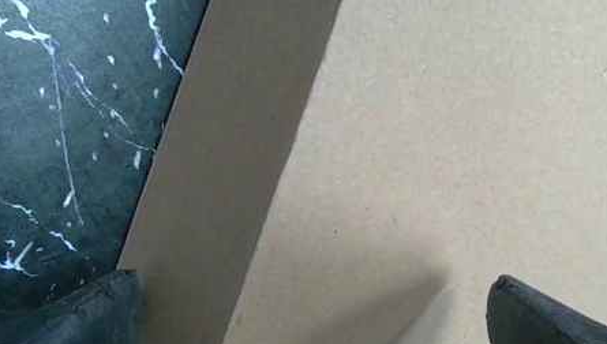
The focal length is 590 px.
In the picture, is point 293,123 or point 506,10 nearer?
point 293,123

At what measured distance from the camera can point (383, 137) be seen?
13.7cm

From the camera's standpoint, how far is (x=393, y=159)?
140 mm

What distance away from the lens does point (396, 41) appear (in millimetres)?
135

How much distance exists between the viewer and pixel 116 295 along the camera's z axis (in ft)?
0.430

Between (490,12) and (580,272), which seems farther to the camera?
(580,272)

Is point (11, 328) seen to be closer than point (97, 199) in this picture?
Yes

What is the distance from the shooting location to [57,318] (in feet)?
0.353

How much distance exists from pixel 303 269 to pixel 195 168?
0.134 ft

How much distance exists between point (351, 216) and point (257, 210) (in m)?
0.023

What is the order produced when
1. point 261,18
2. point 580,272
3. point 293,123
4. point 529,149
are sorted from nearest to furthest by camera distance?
1. point 293,123
2. point 261,18
3. point 529,149
4. point 580,272

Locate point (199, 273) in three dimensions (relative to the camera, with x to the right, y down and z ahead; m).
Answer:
(-0.024, 0.023, 0.135)

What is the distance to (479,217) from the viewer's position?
16.2 centimetres

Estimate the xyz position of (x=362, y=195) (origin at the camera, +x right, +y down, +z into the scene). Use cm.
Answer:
(1.4, 0.6, 13.6)

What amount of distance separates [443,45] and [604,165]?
0.294ft

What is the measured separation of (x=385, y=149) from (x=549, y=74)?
0.065 m

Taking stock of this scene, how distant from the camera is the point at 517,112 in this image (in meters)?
0.164

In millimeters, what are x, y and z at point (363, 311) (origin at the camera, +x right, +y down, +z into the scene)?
(15, 34, 142)

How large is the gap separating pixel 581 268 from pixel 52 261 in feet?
0.550

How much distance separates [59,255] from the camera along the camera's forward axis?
0.524 feet

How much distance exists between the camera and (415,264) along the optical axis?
15.0cm

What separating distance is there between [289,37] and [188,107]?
0.134ft

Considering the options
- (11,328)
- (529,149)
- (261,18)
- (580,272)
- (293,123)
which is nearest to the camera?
(11,328)
